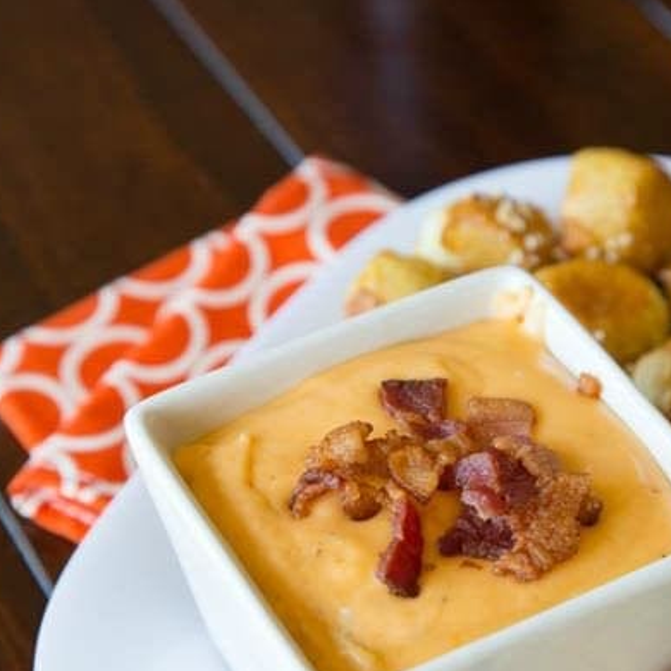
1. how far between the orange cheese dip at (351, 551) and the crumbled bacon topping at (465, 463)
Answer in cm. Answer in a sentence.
Measured in 3D, the distance from the orange cheese dip at (351, 551) to the crumbled bacon topping at (465, 463) is 3.6 centimetres.
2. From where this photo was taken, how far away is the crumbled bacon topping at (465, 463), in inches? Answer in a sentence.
The camera is separated from the crumbled bacon topping at (465, 463) by 27.6 inches.
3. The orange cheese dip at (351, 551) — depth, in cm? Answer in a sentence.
Along the camera's viewing axis, the orange cheese dip at (351, 551) is 68.7 centimetres out.
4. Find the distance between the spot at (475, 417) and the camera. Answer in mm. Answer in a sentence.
The camera is separated from the spot at (475, 417) by 719 millimetres.
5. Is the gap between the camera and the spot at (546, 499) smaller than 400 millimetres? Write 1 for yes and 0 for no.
0
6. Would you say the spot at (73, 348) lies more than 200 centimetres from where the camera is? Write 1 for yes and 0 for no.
0
